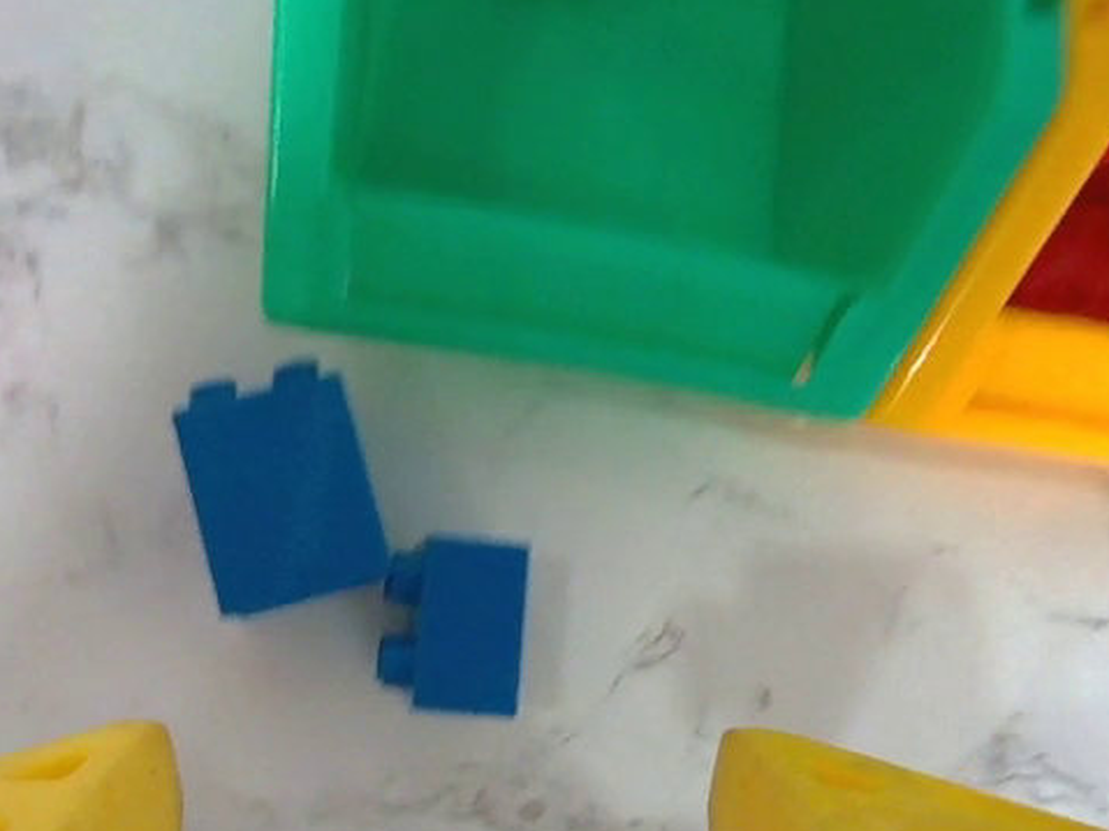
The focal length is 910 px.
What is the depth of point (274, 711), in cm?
18.8
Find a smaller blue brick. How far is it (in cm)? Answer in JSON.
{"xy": [459, 621], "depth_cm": 16.3}
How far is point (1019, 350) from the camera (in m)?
0.170
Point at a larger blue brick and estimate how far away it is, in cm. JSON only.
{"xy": [276, 494], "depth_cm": 16.3}
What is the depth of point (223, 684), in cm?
18.7
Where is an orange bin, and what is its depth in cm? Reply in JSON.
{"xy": [1040, 378], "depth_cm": 17.4}
